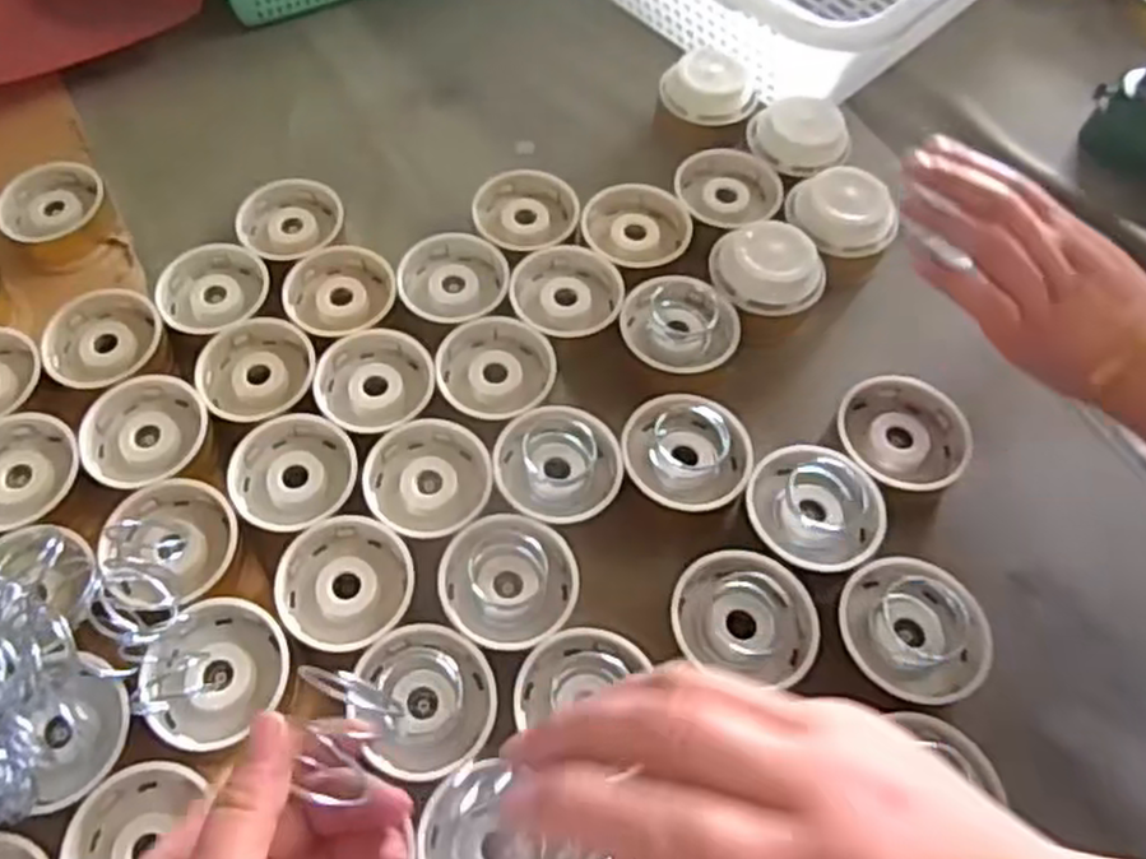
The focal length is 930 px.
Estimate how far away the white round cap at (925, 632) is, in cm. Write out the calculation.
Opposite edges: (839, 631), (992, 631)
Actual size ≈ 7.3 cm
Apparent size = 992 - 839 = 153 px
Depth = focal length · actual size / apparent size = 930 · 7.3 / 153 = 44.4 cm
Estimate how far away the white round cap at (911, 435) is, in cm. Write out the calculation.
Opposite edges: (835, 431), (971, 431)
Actual size ≈ 7.4 cm
Apparent size = 971 - 835 = 136 px
Depth = focal length · actual size / apparent size = 930 · 7.4 / 136 = 50.6 cm
